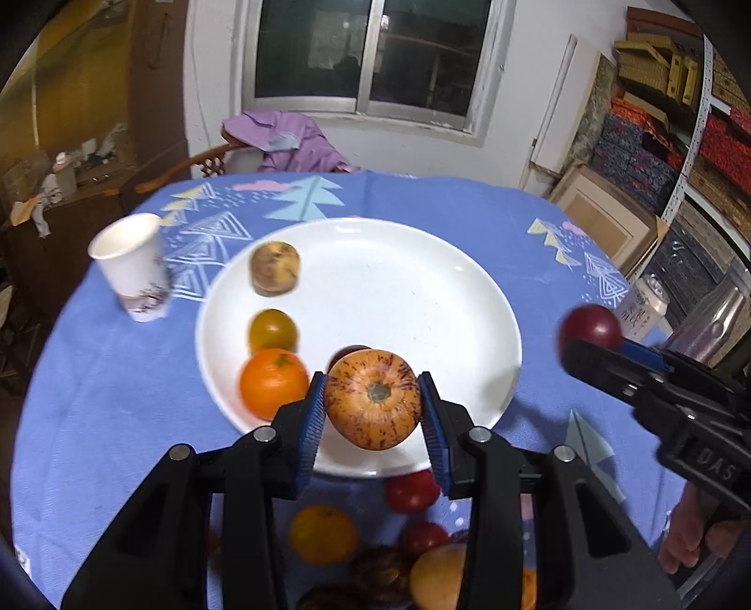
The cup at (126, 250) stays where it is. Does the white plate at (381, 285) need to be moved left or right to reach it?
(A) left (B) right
(A) left
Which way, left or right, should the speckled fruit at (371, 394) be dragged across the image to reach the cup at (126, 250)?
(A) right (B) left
(B) left
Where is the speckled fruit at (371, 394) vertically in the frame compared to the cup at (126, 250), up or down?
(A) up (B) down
(B) down
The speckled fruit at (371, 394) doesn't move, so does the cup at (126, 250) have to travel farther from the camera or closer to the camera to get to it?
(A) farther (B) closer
(B) closer
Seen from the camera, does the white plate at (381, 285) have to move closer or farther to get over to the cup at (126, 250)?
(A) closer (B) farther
(A) closer
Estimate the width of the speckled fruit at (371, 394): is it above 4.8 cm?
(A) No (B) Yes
(A) No
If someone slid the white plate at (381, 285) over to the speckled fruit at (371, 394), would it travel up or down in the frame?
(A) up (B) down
(B) down
